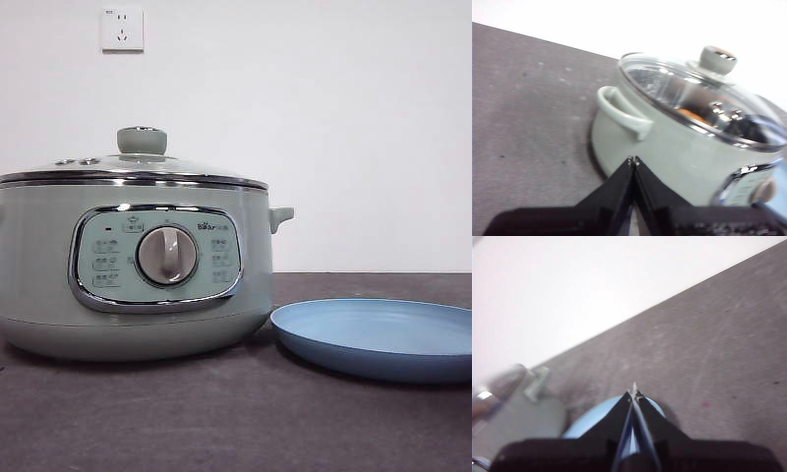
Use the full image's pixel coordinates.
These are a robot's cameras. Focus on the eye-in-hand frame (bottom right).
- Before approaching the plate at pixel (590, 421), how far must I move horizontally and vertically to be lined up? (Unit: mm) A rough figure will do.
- 72 millimeters left, 174 millimeters down
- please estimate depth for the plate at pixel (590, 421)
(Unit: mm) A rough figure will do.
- About 381 millimeters
